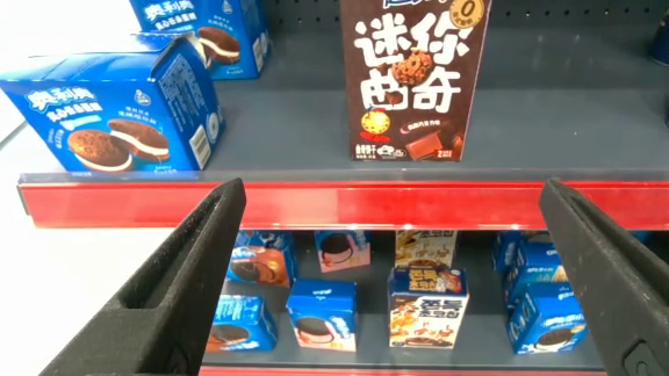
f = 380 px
Give me the depth of the blue cardboard biscuit box at column 113, row 110. No need to be exact.
=> It's about 26 cm away.
How much is the width of the blue cardboard biscuit box at column 113, row 110? No need to be exact.
=> I'd put it at 9 cm.
How far away does the dark grey metal shelf at column 286, row 146 sit from the point where this was shot? No need to be exact.
=> Looks like 33 cm.
